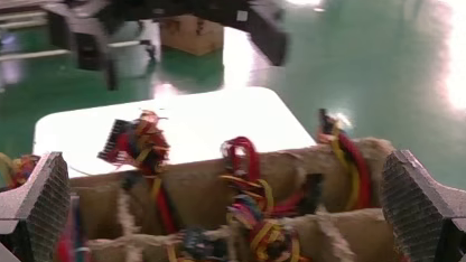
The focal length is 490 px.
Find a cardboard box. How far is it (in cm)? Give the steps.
Position in the image: (192, 34)
Edges: (161, 26), (222, 43)
Size in pixels = √((222 - 161)² + (43 - 26)²) = 63 px
Actual size ≈ 42.7 cm
Distance from the camera = focal length × actual size / size in pixels = 490 × 42.7 / 63 = 332.1 cm
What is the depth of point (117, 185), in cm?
50.0
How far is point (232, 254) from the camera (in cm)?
43.9
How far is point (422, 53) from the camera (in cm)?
325.8
